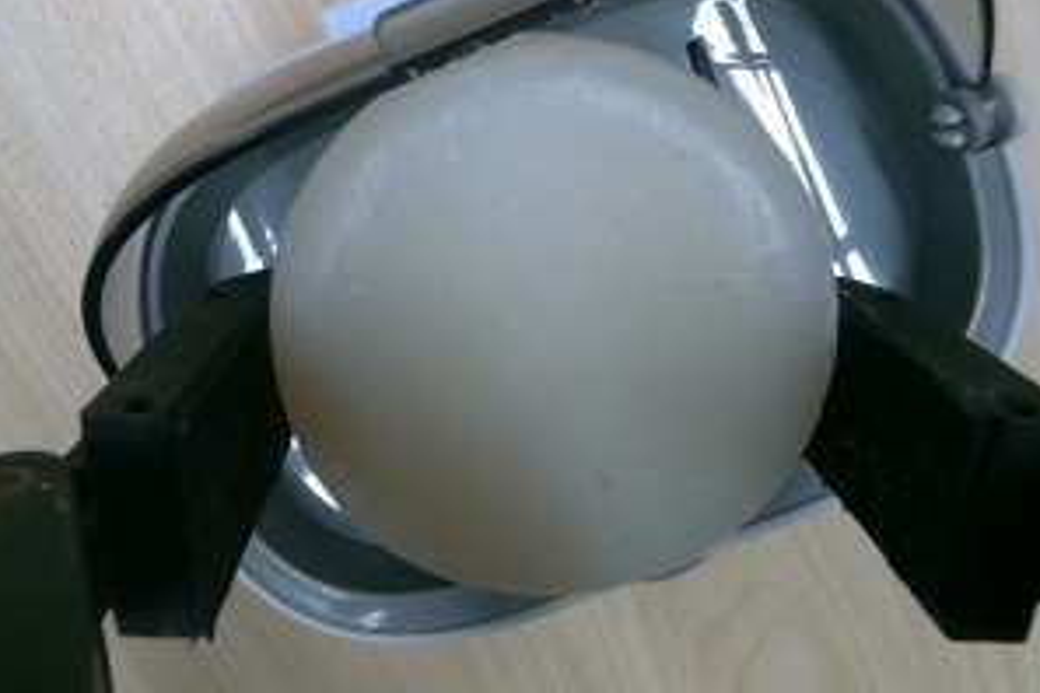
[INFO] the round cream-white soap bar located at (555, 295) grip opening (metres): 0.060
